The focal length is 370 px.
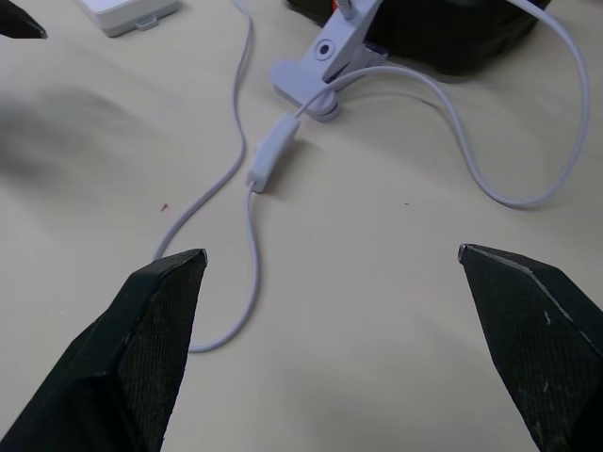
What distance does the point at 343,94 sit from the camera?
310 millimetres

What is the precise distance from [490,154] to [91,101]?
336 millimetres

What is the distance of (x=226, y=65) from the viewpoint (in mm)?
348

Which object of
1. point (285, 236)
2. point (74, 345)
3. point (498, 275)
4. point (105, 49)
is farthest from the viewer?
point (105, 49)

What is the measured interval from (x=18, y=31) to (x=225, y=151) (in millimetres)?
170

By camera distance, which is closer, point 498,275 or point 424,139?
point 498,275

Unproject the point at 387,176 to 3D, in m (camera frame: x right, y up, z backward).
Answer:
(0.065, 0.035, -0.264)

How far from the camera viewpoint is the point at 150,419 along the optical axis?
6.6cm

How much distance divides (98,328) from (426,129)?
27.6 centimetres

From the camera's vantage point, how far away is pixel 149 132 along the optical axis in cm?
30.4

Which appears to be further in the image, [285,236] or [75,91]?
[75,91]

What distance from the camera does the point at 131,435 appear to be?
0.200 feet

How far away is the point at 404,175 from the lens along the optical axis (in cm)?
26.4

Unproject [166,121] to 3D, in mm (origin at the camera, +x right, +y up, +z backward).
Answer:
(-109, 87, -309)

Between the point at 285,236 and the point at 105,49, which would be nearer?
the point at 285,236

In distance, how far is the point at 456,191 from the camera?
10.01 inches

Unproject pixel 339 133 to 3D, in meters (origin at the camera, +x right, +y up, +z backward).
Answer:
(0.033, 0.072, -0.289)

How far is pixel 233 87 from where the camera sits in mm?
328

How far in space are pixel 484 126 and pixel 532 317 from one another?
252mm

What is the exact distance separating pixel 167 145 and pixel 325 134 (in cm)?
12.5

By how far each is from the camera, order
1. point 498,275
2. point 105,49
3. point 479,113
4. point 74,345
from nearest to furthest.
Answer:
point 74,345 → point 498,275 → point 479,113 → point 105,49

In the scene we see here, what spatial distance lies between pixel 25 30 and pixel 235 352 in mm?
274

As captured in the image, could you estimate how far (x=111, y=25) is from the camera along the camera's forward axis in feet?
1.242
